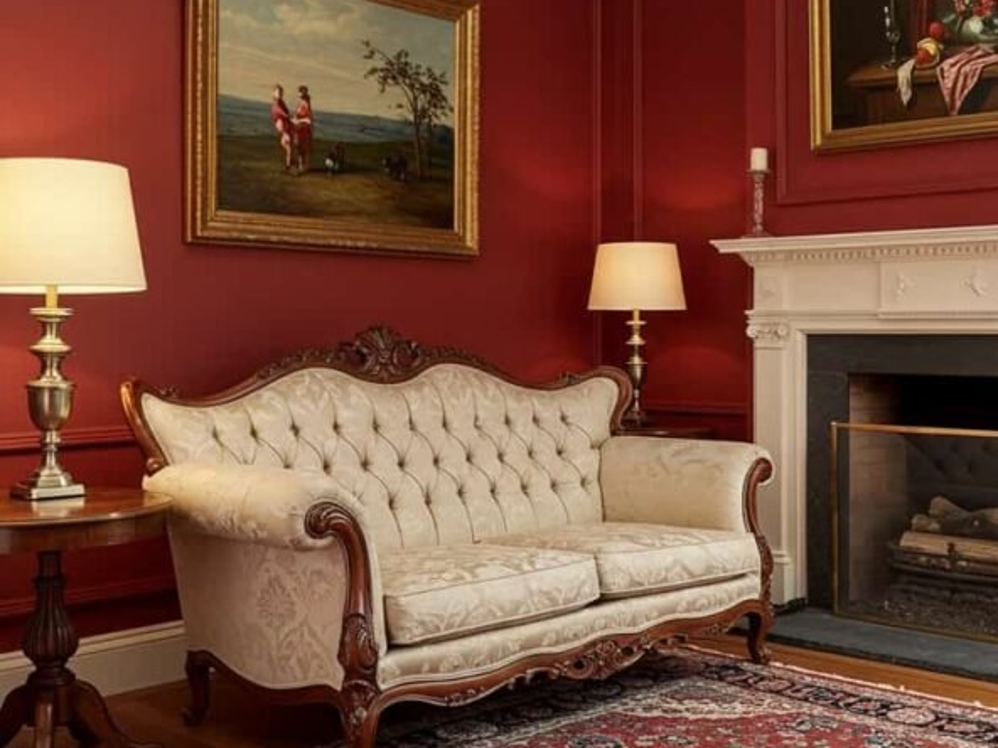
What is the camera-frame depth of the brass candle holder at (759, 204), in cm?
473.4
